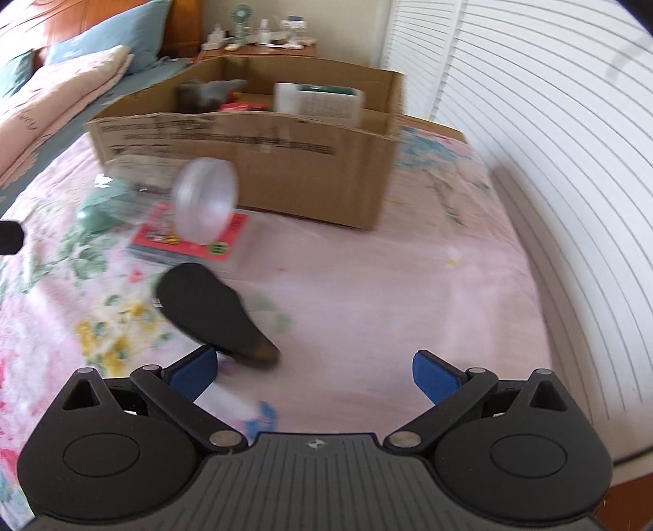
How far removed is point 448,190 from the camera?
10.48 inches

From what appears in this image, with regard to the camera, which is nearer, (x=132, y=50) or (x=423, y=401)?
(x=423, y=401)

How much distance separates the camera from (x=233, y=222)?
20.2 cm

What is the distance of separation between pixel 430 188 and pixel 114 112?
306 mm

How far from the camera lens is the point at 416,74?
2.621 ft

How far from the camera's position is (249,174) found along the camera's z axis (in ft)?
0.636

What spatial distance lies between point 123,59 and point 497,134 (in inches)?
46.86

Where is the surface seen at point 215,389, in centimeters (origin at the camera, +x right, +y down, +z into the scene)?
(-5.1, 5.5, 14.1)

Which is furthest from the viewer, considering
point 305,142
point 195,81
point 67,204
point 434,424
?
point 195,81

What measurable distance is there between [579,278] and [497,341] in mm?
227

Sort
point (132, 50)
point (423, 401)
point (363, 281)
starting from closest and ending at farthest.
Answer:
point (423, 401) < point (363, 281) < point (132, 50)

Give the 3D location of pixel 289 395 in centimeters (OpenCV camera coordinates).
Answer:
(-1.3, 5.7, 14.3)

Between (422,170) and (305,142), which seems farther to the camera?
(422,170)

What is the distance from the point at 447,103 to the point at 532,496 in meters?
0.757

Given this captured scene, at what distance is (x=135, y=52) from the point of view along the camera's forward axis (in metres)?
0.747

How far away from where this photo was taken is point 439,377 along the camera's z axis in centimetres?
10.4

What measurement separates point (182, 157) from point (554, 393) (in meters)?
0.242

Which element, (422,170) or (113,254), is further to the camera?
(422,170)

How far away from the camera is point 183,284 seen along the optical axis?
15.7 centimetres

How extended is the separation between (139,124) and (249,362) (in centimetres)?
18.3

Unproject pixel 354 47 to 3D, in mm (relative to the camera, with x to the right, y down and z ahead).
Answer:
(175, -1109, 1136)

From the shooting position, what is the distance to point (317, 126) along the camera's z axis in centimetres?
15.9

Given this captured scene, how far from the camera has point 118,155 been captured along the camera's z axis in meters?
0.198
